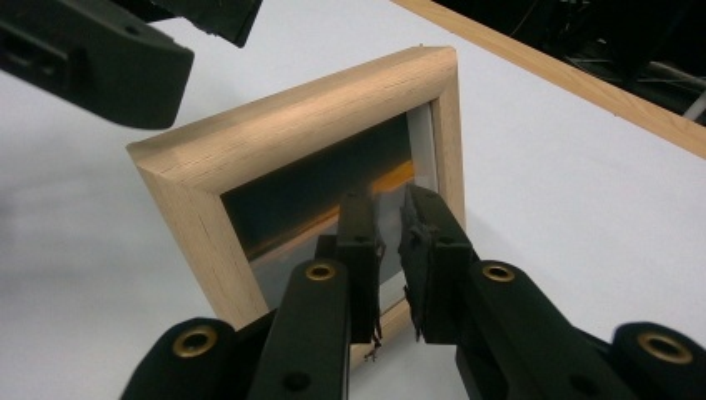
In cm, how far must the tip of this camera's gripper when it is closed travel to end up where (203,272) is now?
5.9

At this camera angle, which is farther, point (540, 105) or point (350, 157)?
point (540, 105)

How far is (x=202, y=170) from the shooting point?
0.324ft

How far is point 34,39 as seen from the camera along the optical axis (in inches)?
2.79

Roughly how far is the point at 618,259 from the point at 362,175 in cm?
19.1

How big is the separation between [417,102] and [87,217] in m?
0.214

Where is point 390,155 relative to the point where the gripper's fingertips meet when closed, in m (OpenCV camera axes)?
(0.006, -0.024, 0.030)

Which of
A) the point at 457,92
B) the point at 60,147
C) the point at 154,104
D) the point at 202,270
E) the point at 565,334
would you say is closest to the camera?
the point at 565,334

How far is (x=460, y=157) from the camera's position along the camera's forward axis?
15.8 cm

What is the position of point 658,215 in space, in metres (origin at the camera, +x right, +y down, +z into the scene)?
(0.213, 0.011, 0.249)

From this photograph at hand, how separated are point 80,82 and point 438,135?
116 millimetres

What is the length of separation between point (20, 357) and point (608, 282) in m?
0.311

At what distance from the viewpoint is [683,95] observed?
1.500 metres

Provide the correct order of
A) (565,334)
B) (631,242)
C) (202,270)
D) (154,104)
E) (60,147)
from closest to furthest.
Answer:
(565,334)
(154,104)
(202,270)
(631,242)
(60,147)

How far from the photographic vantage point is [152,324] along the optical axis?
0.600ft

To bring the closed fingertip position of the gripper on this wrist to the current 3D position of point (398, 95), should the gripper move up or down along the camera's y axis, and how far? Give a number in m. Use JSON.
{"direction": "up", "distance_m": 0.043}

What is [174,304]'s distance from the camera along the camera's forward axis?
0.190m

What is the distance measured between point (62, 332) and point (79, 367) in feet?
0.074

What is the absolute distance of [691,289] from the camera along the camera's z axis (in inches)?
8.32

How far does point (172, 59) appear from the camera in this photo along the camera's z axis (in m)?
0.078

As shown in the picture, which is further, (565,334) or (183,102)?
(183,102)

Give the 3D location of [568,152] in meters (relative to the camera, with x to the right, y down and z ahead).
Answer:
(0.174, -0.038, 0.290)

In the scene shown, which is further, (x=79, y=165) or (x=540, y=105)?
(x=540, y=105)

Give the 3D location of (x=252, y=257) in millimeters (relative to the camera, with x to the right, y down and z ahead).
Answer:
(-31, 18, 112)

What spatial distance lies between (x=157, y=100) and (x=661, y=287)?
271 mm

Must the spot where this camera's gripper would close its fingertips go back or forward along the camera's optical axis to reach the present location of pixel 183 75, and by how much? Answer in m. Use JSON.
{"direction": "back", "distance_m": 0.029}

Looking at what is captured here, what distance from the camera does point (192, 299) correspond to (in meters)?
0.193
